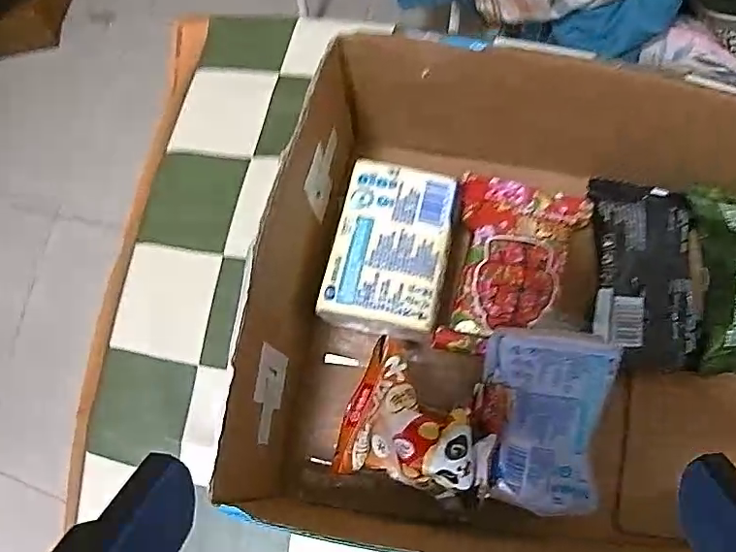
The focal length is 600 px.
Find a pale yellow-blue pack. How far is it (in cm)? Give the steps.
Pixel: (388, 245)
Endpoints: (372, 325), (406, 167)
Span in pixels = sqrt((406 - 372)**2 + (325 - 167)**2) = 162 px
Actual span ~ 9.1 cm
Depth = focal length * actual span / span in pixels = 600 * 9.1 / 162 = 33.7 cm
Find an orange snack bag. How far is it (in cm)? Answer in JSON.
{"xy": [405, 425], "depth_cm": 28.0}
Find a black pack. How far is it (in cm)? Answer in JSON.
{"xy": [643, 275], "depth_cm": 34.4}
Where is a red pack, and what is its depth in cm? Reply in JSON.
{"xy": [512, 265], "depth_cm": 33.7}
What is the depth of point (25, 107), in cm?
121.7
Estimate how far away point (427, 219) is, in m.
0.321
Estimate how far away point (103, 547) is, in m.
0.072
